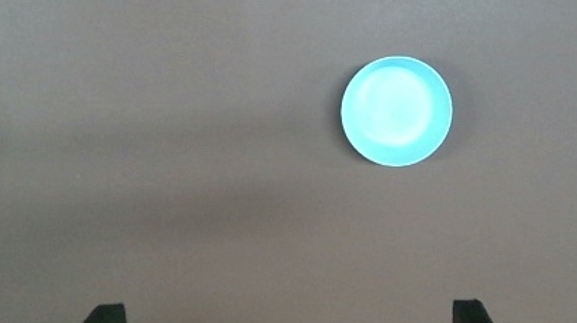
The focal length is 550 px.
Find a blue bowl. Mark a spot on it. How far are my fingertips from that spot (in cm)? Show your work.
Where the fingertips would meet: at (290, 310), depth ≈ 16.4 cm
Blue bowl: at (398, 107), depth ≈ 63.7 cm
Ahead = object depth − fingertip depth = 63.7 − 16.4 = 47.3 cm
Right of the fingertips ≈ 9.3 cm
Down from the fingertips ≈ -6.3 cm
Straight-line distance = √(ahead² + right² + down²) = √(47.3² + 9.3² + (-6.3)²) = 48.6 cm
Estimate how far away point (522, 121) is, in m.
0.641
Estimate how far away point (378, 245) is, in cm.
66.3
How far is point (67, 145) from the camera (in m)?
0.655
